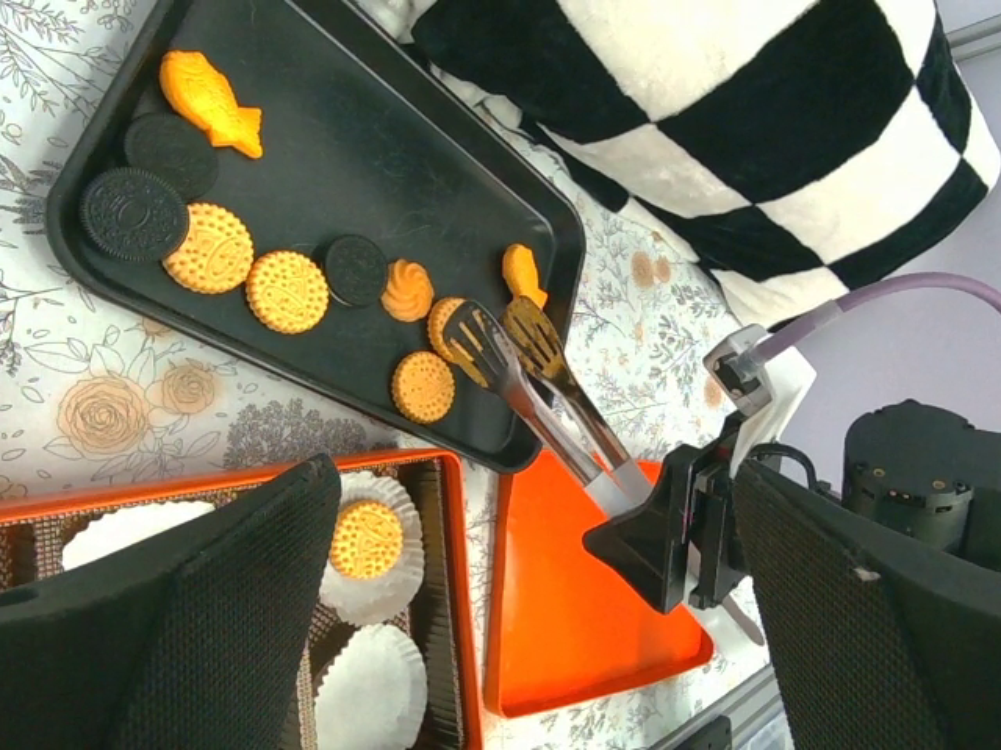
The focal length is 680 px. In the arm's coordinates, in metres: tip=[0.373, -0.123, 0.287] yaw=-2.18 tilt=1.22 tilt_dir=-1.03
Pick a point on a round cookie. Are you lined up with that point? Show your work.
Round cookie: at (210, 264)
Going straight down, the gripper lands at: (126, 478)
Error right in the picture ≈ 0.025 m
Error up in the picture ≈ 0.113 m
Picture right, in the arm's axes = (cos(yaw), sin(yaw)) = (cos(-2.18), sin(-2.18)) = (-0.572, -0.820)
Picture up, in the arm's axes = (-sin(yaw), cos(yaw)) = (0.820, -0.572)
Move = error right × picture right + error up × picture up = 0.025 × (-0.572, -0.820) + 0.113 × (0.820, -0.572) = (0.078, -0.085) m
New position = tip + move = (0.373, -0.123) + (0.078, -0.085) = (0.451, -0.208) m
Distance to move = √(0.078² + (-0.085)²) = 0.115 m
Lined up (within 0.02 m)? 0.115 ≥ 0.02, so no
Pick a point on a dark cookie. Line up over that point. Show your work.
Dark cookie: at (132, 207)
Going straight down, the gripper lands at: (126, 478)
Error right in the picture ≈ -0.017 m
Error up in the picture ≈ 0.129 m
Picture right, in the arm's axes = (cos(yaw), sin(yaw)) = (cos(-2.18), sin(-2.18)) = (-0.572, -0.820)
Picture up, in the arm's axes = (-sin(yaw), cos(yaw)) = (0.820, -0.572)
Move = error right × picture right + error up × picture up = -0.017 × (-0.572, -0.820) + 0.129 × (0.820, -0.572) = (0.116, -0.060) m
New position = tip + move = (0.373, -0.123) + (0.116, -0.060) = (0.489, -0.183) m
Distance to move = √(0.116² + (-0.060)²) = 0.131 m
Lined up to begin with (within 0.02 m)? 0.131 ≥ 0.02, so no
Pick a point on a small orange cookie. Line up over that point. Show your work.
Small orange cookie: at (409, 296)
Going straight down, the gripper lands at: (126, 478)
Error right in the picture ≈ 0.156 m
Error up in the picture ≈ 0.125 m
Picture right, in the arm's axes = (cos(yaw), sin(yaw)) = (cos(-2.18), sin(-2.18)) = (-0.572, -0.820)
Picture up, in the arm's axes = (-sin(yaw), cos(yaw)) = (0.820, -0.572)
Move = error right × picture right + error up × picture up = 0.156 × (-0.572, -0.820) + 0.125 × (0.820, -0.572) = (0.013, -0.199) m
New position = tip + move = (0.373, -0.123) + (0.013, -0.199) = (0.386, -0.322) m
Distance to move = √(0.013² + (-0.199)²) = 0.199 m
Lined up to begin with (within 0.02 m)? 0.199 ≥ 0.02, so no
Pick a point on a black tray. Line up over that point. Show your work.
Black tray: at (385, 164)
Going straight down, the gripper lands at: (126, 478)
Error right in the picture ≈ 0.136 m
Error up in the picture ≈ 0.214 m
Picture right, in the arm's axes = (cos(yaw), sin(yaw)) = (cos(-2.18), sin(-2.18)) = (-0.572, -0.820)
Picture up, in the arm's axes = (-sin(yaw), cos(yaw)) = (0.820, -0.572)
Move = error right × picture right + error up × picture up = 0.136 × (-0.572, -0.820) + 0.214 × (0.820, -0.572) = (0.098, -0.234) m
New position = tip + move = (0.373, -0.123) + (0.098, -0.234) = (0.471, -0.357) m
Distance to move = √(0.098² + (-0.234)²) = 0.254 m
Lined up to begin with (within 0.02 m)? 0.254 ≥ 0.02, so no
